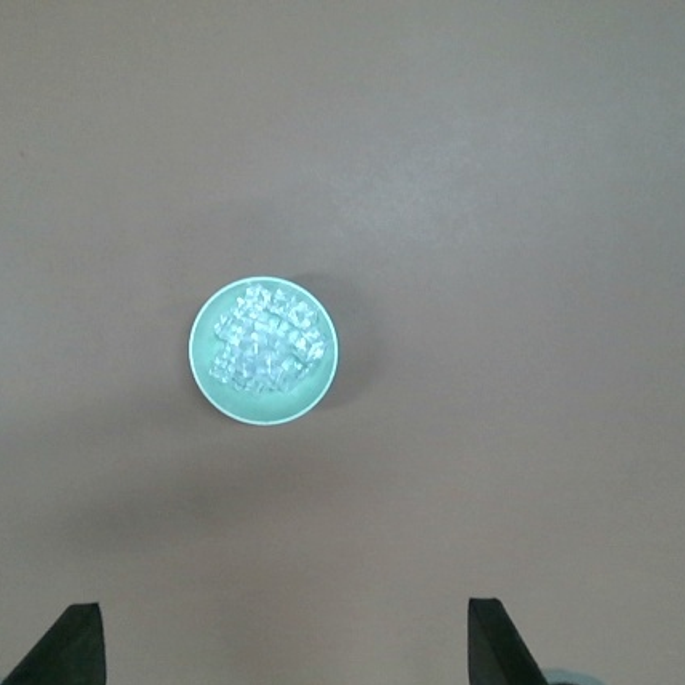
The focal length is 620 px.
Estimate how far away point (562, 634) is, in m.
0.665
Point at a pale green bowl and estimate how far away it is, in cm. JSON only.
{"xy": [264, 408], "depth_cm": 58.7}
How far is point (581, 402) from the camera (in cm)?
62.0
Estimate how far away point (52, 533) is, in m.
0.647
